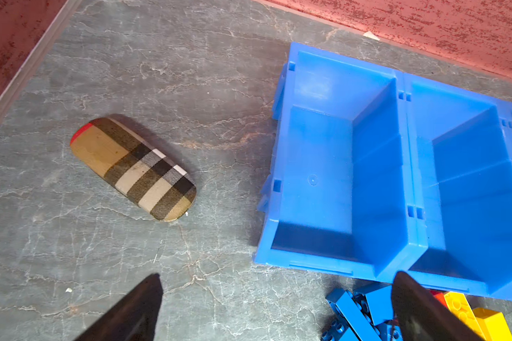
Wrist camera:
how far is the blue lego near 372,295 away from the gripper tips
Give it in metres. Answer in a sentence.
The blue lego near 372,295 is located 0.248 metres from the end effector's fingertips.
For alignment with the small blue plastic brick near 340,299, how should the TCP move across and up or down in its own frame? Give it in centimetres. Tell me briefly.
Shift 7.5 centimetres right and 18.1 centimetres down.
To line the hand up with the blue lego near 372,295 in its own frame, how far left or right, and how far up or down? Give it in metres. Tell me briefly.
The gripper should go 0.117 metres right and 0.185 metres down.
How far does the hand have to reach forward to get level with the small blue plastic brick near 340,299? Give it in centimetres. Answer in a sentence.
In the gripper's forward direction, the gap from the tips to the small blue plastic brick near 340,299 measures 10.9 centimetres.
